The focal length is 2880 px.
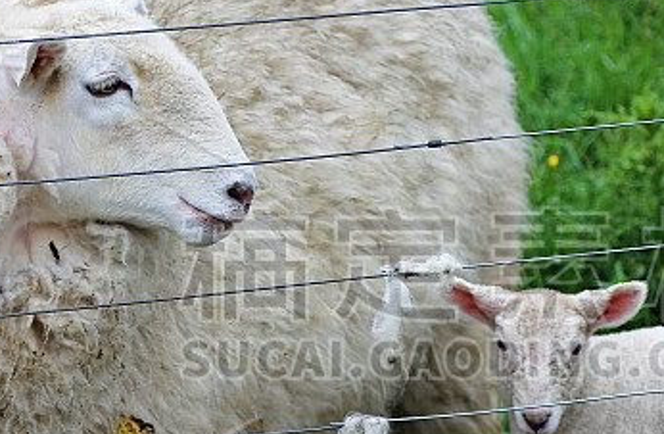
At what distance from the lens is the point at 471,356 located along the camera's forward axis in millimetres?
8124

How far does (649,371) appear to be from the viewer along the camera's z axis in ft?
20.8

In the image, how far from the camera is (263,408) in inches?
264

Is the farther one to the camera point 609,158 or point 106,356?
point 609,158

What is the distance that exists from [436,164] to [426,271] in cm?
193

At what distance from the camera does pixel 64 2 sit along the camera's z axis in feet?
18.7

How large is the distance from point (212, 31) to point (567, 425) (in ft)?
4.82

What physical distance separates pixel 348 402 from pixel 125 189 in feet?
6.55

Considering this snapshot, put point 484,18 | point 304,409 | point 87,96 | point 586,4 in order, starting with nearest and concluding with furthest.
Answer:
1. point 87,96
2. point 304,409
3. point 484,18
4. point 586,4

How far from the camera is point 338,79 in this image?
737 cm

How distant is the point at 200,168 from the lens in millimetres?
5303

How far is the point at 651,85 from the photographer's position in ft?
34.2

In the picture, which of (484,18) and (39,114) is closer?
(39,114)

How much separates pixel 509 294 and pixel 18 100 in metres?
1.19

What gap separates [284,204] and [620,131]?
327 cm

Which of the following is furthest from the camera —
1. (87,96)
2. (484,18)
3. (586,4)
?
(586,4)

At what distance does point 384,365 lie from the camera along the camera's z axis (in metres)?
7.43

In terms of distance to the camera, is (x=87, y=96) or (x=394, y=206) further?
(x=394, y=206)

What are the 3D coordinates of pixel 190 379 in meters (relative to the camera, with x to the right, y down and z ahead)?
(-0.31, 0.35, 6.27)

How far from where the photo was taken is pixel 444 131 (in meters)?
7.75

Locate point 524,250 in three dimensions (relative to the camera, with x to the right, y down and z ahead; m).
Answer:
(0.59, 0.10, 8.76)

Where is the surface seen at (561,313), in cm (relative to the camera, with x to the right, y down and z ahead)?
(47, 20, 589)

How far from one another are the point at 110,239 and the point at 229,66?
149 cm
